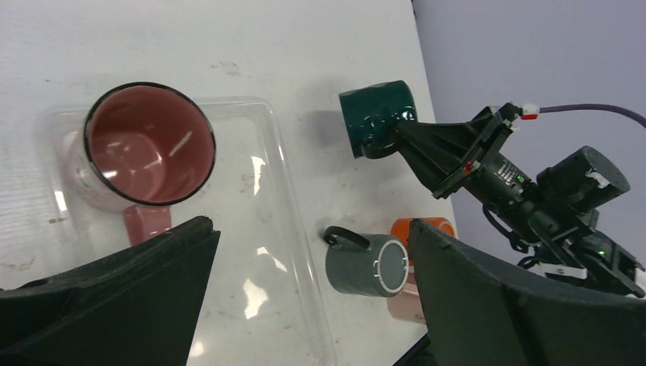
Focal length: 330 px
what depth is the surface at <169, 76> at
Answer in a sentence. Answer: The surface at <169, 76> sits 35.8 cm from the camera.
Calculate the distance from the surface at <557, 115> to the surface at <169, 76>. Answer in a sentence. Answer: Measured point to point, the surface at <557, 115> and the surface at <169, 76> are 69.5 cm apart.
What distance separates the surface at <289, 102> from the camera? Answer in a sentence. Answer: The distance from the camera to the surface at <289, 102> is 47.0 cm.
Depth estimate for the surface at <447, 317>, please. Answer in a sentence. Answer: The distance from the camera to the surface at <447, 317> is 10.2 cm.
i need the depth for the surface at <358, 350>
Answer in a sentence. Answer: The distance from the camera to the surface at <358, 350> comes out to 50.2 cm.
